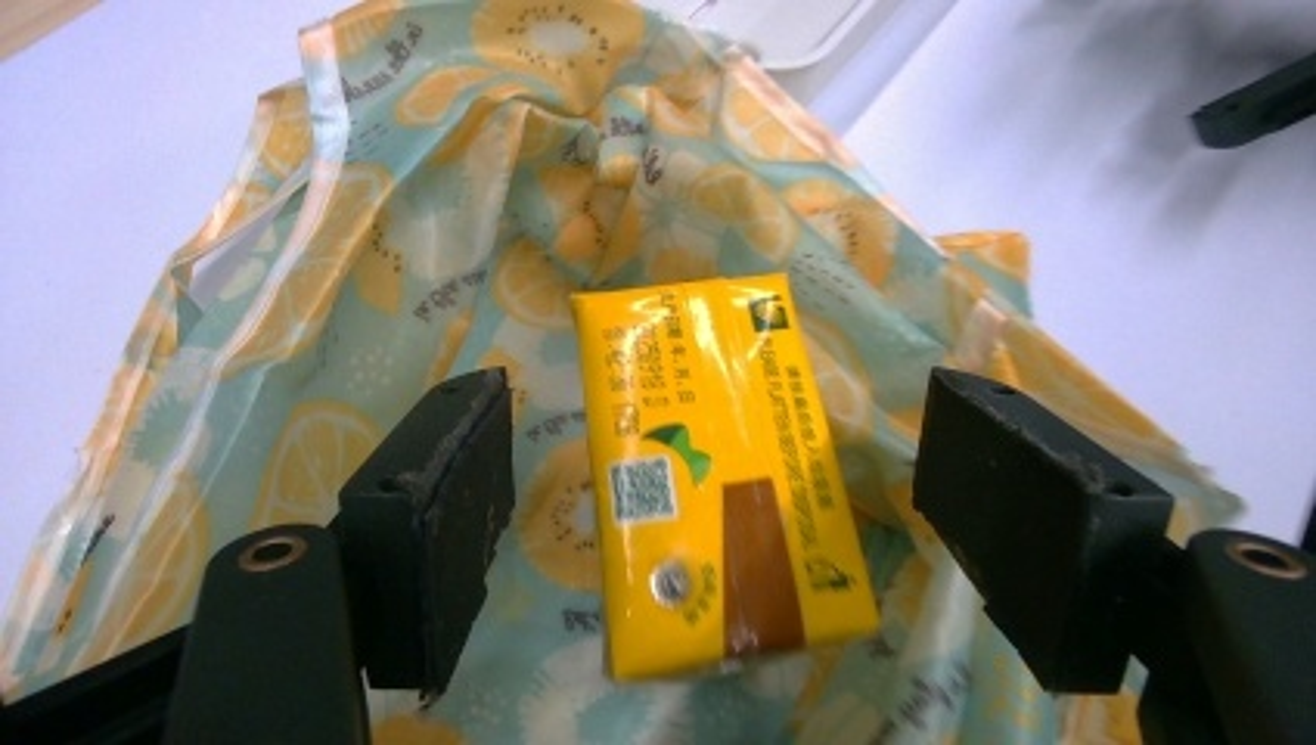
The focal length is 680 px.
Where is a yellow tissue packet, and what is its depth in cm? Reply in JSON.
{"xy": [715, 467], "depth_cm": 12.3}
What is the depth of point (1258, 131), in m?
0.23
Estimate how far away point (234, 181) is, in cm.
21.8
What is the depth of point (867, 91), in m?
0.29
